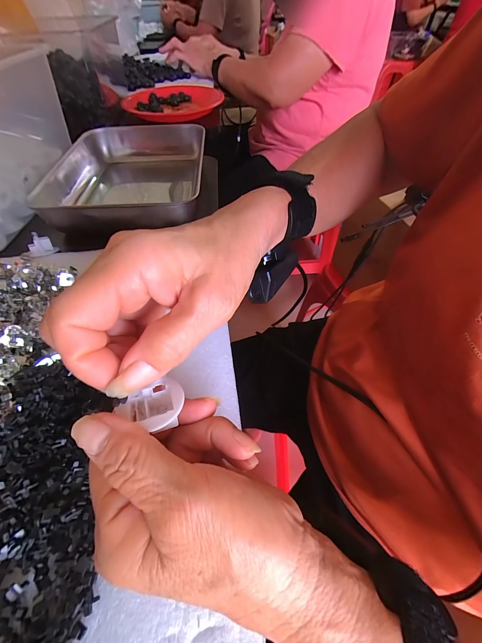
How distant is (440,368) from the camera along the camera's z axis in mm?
174

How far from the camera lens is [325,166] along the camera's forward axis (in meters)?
0.218

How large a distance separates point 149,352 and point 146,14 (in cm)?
209.5

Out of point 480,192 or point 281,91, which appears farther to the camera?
point 281,91

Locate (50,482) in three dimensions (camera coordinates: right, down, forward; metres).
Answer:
(-0.111, 0.094, 0.154)

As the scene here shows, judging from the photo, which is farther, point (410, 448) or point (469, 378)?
point (410, 448)

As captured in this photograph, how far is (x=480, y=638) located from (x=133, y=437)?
174 mm

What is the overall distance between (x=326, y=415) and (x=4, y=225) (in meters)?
0.438

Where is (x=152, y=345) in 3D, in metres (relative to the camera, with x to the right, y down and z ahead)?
(-0.040, 0.011, 0.120)

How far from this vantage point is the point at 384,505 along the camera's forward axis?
219mm

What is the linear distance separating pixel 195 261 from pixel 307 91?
0.853 metres

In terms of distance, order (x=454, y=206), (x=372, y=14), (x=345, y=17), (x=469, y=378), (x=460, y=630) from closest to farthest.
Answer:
(x=460, y=630) → (x=469, y=378) → (x=454, y=206) → (x=345, y=17) → (x=372, y=14)

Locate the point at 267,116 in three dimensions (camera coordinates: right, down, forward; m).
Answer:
(0.079, -0.604, 0.780)

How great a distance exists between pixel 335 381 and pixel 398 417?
65 mm

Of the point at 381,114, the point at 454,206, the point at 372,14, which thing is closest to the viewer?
the point at 454,206

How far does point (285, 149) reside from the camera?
2.747 feet

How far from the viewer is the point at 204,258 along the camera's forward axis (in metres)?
0.129

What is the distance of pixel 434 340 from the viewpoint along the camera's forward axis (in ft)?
0.584

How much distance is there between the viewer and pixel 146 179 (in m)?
0.507

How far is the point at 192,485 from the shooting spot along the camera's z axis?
3.96 inches

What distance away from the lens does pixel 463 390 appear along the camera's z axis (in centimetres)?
16.1

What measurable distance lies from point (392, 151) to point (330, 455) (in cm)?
29.1

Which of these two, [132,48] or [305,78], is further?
[132,48]
